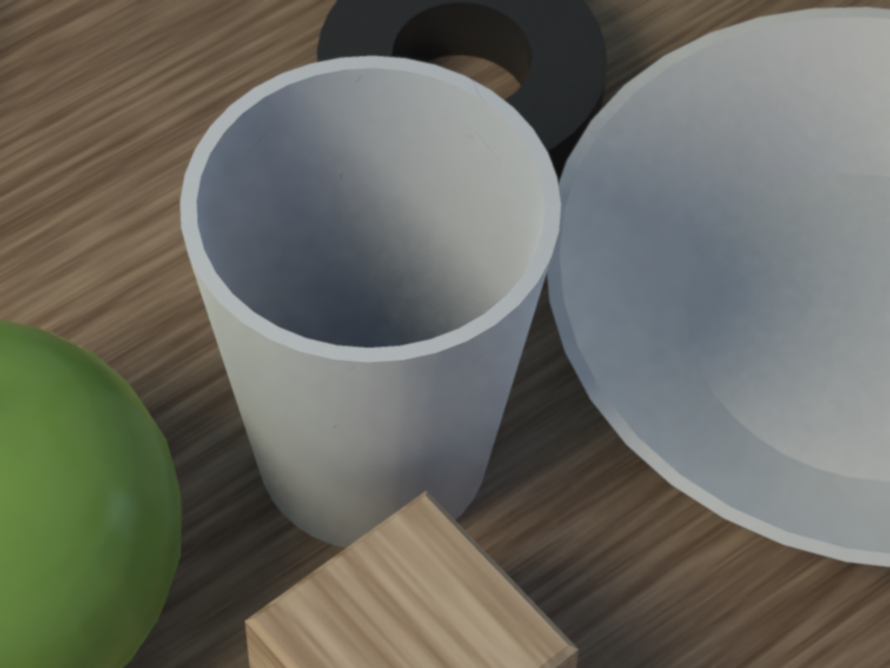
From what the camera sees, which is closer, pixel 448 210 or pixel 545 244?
pixel 545 244

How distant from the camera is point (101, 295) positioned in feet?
1.808

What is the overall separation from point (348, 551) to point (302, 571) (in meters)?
0.049

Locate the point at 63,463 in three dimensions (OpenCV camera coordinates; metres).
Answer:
(-0.069, 0.023, 0.448)

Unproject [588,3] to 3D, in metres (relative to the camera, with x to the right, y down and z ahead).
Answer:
(0.035, -0.080, 0.601)

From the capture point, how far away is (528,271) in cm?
44.9

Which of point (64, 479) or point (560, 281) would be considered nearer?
point (64, 479)

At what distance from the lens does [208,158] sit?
462 mm

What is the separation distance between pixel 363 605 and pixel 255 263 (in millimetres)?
77

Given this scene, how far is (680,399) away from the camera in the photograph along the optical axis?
20.78 inches

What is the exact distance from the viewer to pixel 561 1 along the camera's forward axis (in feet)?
1.891

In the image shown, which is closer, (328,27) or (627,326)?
(627,326)

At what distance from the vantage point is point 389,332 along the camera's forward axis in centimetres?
53.3

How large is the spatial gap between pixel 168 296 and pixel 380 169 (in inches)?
3.07

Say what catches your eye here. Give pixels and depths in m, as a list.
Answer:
- cup [370, 259]: 0.516 m

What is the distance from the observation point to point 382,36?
1.868 ft

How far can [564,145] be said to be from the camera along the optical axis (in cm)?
55.6

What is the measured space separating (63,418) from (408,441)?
0.215 feet
